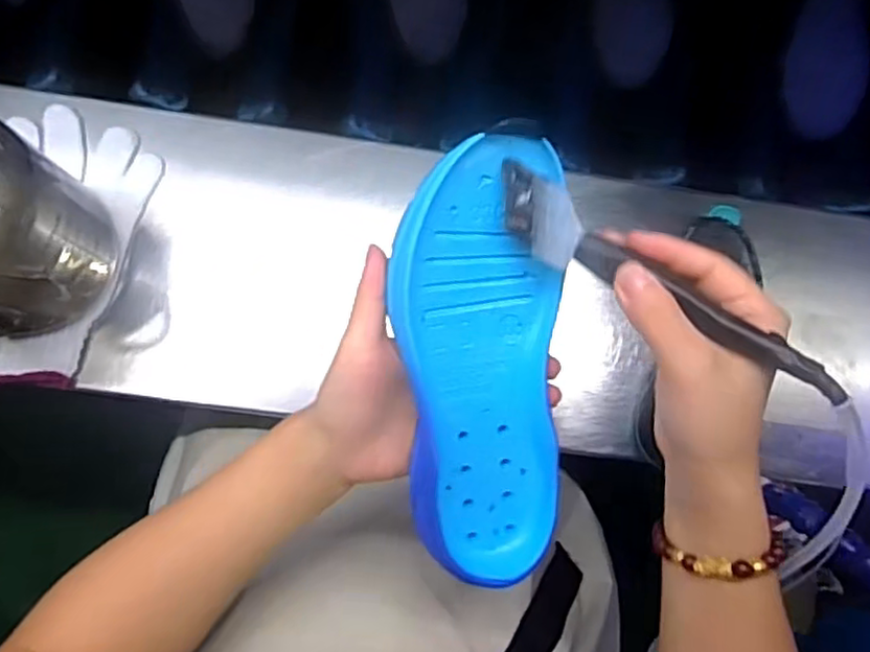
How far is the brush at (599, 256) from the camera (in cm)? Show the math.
Edge pixels: (502, 173), (845, 404)
Actual span across the view ≈ 18.5 cm
Span in the image = sqrt((845 - 502)^2 + (404 - 173)^2) = 414 px
Focal length ≈ 690 px
Depth = focal length * actual span / span in the image = 690 * 18.5 / 414 = 30.8 cm
